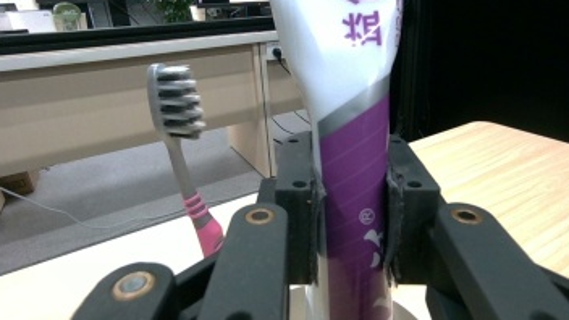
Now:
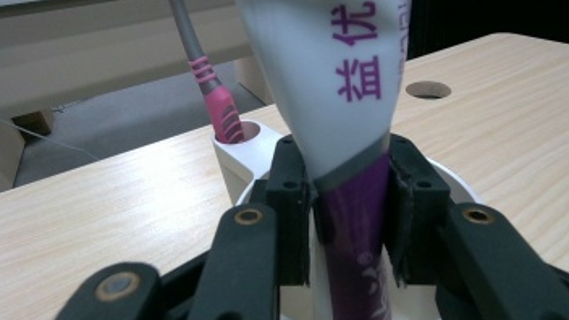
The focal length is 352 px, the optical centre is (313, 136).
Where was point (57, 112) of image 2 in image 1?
[43, 170]
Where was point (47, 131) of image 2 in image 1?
[30, 190]
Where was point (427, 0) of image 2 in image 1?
[413, 78]
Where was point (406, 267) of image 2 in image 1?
on the gripper
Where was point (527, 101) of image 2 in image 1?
[506, 197]
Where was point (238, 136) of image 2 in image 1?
hidden
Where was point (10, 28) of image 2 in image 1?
[11, 91]
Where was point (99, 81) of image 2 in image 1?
[91, 143]
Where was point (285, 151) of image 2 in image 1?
on the gripper
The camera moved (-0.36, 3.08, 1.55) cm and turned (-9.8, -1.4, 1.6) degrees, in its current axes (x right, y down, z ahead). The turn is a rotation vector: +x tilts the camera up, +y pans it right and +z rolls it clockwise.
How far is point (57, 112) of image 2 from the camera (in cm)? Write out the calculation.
Match in image 1: (43, 170)
Lens distortion: small
With the camera's turn undone = (43, 170) rotated by (9.8, 1.4, -1.6) degrees = (58, 117)
Parallax in y = 117 - 112 = 5 px, too small to triangulate
Estimated depth ≈ 206.7 cm
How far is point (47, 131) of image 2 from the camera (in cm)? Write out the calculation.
Match in image 1: (30, 190)
Lens distortion: small
With the camera's turn undone = (30, 190) rotated by (9.8, 1.4, -1.6) degrees = (48, 136)
Parallax in y = 136 - 131 = 5 px, too small to triangulate
Estimated depth ≈ 183.9 cm
